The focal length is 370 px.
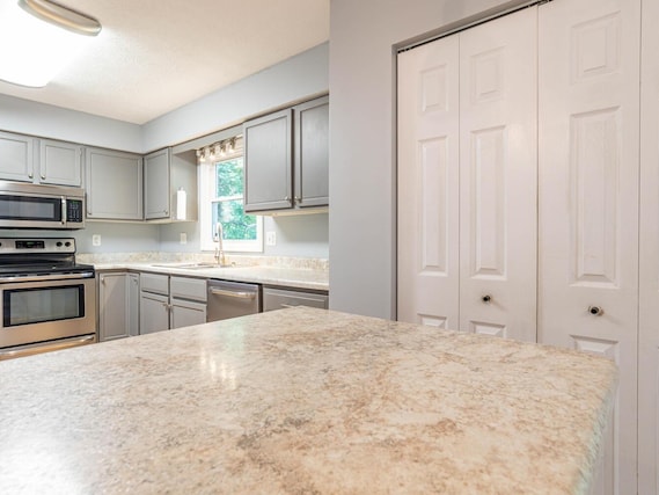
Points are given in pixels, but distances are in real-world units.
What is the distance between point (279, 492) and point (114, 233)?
446cm

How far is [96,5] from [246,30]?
2.53 ft

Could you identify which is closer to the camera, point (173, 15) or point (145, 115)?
point (173, 15)

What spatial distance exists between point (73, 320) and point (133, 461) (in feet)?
11.8

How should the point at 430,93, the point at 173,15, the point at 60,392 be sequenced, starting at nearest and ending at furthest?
the point at 60,392, the point at 430,93, the point at 173,15

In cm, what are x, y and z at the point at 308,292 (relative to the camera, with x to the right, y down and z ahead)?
(-12, 26, 215)

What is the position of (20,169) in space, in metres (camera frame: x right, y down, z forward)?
(-2.68, -0.67, 3.25)

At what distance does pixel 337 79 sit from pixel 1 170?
307 cm

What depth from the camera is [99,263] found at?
155 inches

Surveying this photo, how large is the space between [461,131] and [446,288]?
2.19ft

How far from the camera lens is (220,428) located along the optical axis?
1.38ft

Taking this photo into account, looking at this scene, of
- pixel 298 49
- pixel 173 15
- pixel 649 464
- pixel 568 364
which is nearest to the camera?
pixel 568 364

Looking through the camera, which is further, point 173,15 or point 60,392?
point 173,15

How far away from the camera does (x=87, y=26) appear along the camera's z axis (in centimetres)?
209

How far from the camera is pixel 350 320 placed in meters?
0.97

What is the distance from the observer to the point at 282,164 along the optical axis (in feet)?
8.63

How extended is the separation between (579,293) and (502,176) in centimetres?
51

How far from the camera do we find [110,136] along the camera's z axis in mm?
3811

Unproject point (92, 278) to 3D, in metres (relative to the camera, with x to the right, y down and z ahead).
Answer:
(-2.15, 0.28, 3.40)

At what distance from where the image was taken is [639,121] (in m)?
1.20

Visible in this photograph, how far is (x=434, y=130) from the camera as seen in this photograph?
5.34 ft

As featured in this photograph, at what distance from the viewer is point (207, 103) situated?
10.6 ft
